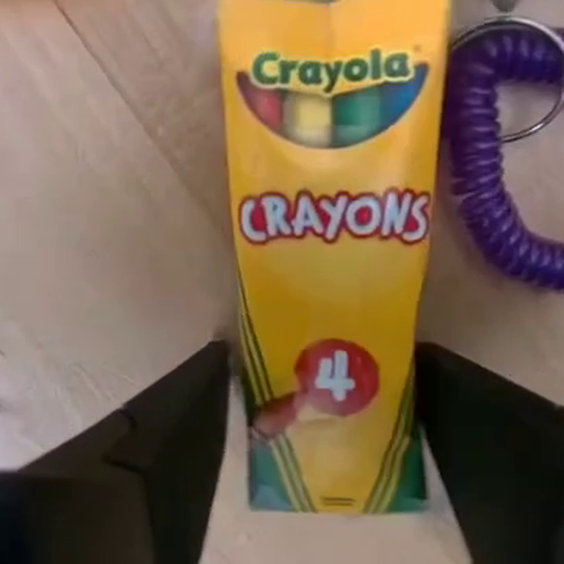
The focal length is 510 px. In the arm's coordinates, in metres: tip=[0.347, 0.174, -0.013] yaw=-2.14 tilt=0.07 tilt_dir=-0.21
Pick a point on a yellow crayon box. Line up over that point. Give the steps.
Yellow crayon box: at (329, 249)
Where the gripper would land: (330, 367)
Gap right in the picture ≈ -0.002 m
Gap up in the picture ≈ 0.029 m
Picture right, in the arm's axes = (cos(yaw), sin(yaw)) = (cos(-2.14), sin(-2.14)) = (-0.539, -0.842)
Picture up, in the arm's axes = (-sin(yaw), cos(yaw)) = (0.842, -0.539)
Move = gap right × picture right + gap up × picture up = -0.002 × (-0.539, -0.842) + 0.029 × (0.842, -0.539) = (0.025, -0.014) m
New position = tip + move = (0.347, 0.174) + (0.025, -0.014) = (0.372, 0.160) m
Distance to move = √(0.025² + (-0.014)²) = 0.029 m
Already lined up (within 0.02 m)? 0.029 ≥ 0.02, so no
